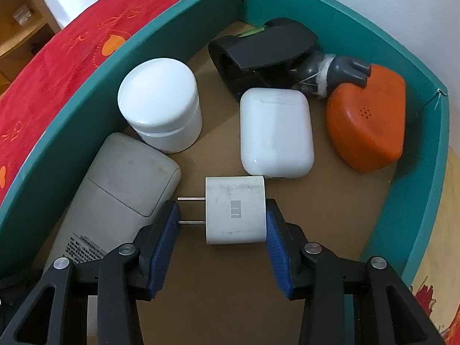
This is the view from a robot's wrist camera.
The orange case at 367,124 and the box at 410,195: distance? 5.2 centimeters
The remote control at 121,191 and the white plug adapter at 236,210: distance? 6.2 centimeters
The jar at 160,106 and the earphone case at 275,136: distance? 6.1 centimeters
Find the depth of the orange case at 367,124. 10.4 centimeters
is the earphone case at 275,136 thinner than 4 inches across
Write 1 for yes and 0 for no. 1
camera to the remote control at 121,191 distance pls 11.5 centimeters
